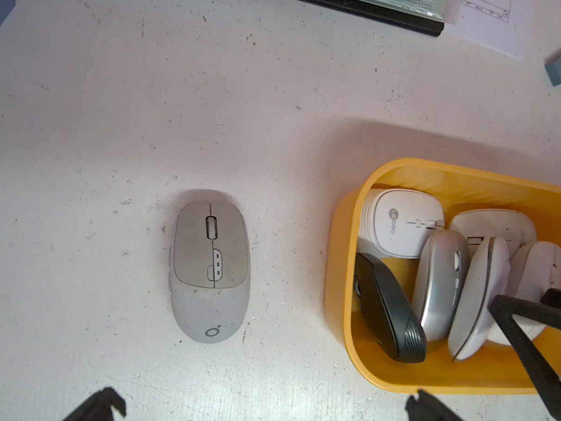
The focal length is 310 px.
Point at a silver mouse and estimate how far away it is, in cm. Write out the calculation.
Location: (442, 272)
Edge pixels: (416, 279), (461, 291)
Size in pixels = √((461 - 416)² + (291 - 279)²) = 47 px
Physical size ≈ 3.9 cm
Depth = focal length × physical size / size in pixels = 310 × 3.9 / 47 = 25.7 cm
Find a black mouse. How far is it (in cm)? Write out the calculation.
Location: (393, 323)
Edge pixels: (366, 320), (407, 298)
Size in pixels = √((407 - 366)² + (320 - 298)²) = 47 px
Physical size ≈ 3.6 cm
Depth = focal length × physical size / size in pixels = 310 × 3.6 / 47 = 23.7 cm
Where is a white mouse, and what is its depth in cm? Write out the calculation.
Location: (209, 249)
Edge pixels: (170, 271), (250, 271)
Size in pixels = 250 - 170 = 80 px
Physical size ≈ 6.0 cm
Depth = focal length × physical size / size in pixels = 310 × 6.0 / 80 = 23.2 cm
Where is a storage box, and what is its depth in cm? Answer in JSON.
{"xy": [463, 188], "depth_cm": 26.8}
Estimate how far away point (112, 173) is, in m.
0.250
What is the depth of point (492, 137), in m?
0.327
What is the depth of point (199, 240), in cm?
23.5
